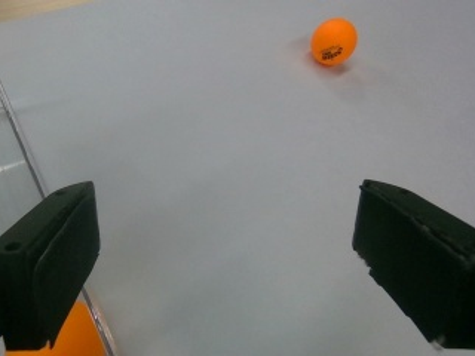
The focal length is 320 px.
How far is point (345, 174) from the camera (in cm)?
24.1
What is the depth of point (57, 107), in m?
0.248
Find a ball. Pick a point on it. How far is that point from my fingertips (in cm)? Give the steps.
Where the fingertips would meet: pixel (222, 199), depth ≈ 11.4 cm
Ball: pixel (333, 42), depth ≈ 28.2 cm
Ahead = object depth − fingertip depth = 28.2 − 11.4 = 16.8 cm
Right of the fingertips ≈ 11.2 cm
Down from the fingertips ≈ -12.7 cm
Straight-line distance = √(ahead² + right² + down²) = √(16.8² + 11.2² + (-12.7)²) = 23.9 cm
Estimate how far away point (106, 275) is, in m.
0.185
